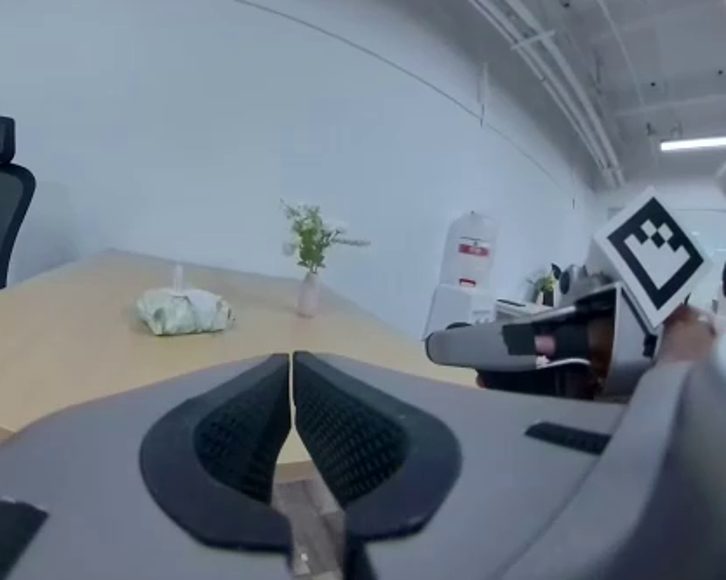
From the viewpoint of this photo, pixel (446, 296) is 175.2 centimetres away.
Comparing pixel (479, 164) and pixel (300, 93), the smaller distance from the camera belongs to pixel (300, 93).
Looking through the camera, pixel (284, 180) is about 109.8 centimetres away.
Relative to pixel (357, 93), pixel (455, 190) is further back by 56.1 centimetres.
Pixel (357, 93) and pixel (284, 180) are 67.6 centimetres apart.
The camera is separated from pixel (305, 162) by 113.2 centimetres.
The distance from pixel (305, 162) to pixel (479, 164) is 144.0 centimetres.
